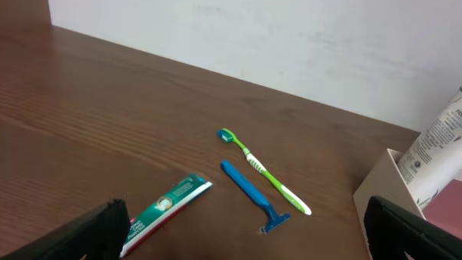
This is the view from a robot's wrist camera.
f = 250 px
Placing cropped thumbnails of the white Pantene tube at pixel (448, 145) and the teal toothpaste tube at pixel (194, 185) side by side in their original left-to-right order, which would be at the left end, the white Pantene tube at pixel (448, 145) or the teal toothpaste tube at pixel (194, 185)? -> the teal toothpaste tube
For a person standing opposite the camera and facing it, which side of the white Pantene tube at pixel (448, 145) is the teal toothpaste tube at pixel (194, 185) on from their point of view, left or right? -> right
